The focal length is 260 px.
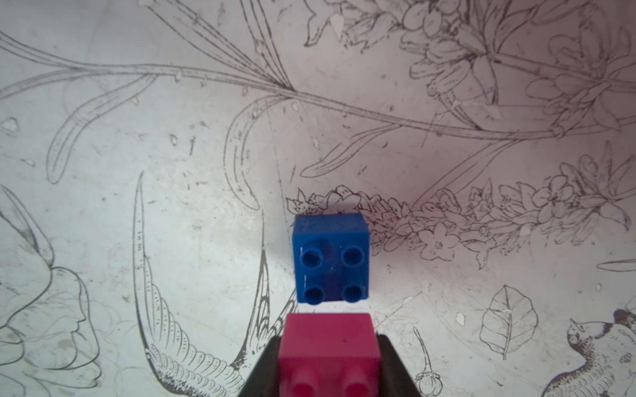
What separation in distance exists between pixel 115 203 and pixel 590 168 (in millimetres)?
218

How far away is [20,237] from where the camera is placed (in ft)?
0.410

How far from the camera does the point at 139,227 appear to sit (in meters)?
0.124

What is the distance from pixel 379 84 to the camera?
105 mm

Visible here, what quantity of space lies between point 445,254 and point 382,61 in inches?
3.54

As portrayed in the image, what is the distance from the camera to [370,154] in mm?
114

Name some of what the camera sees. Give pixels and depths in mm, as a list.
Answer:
- blue square brick (330, 257): 105 mm

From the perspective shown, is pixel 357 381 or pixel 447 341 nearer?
pixel 357 381

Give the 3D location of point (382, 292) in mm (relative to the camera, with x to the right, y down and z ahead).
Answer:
(34, 46, 135)

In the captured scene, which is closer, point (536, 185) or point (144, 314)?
point (536, 185)

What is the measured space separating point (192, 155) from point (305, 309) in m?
0.089

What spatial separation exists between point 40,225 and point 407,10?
0.180 meters

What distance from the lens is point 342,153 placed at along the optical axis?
0.372 ft

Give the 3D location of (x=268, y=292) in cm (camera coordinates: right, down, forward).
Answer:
(-2.5, 4.5, 13.5)

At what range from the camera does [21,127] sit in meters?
0.111

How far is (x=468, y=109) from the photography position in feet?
0.354

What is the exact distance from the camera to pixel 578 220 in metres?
0.123
